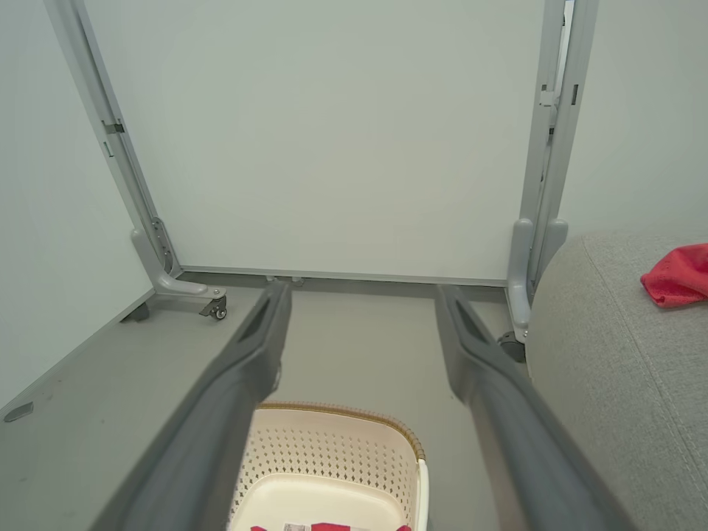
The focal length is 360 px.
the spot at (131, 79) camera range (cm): 88
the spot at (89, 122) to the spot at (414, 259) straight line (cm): 83
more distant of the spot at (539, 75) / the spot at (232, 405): spot at (539, 75)
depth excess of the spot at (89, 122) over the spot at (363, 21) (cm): 11
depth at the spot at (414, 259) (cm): 92
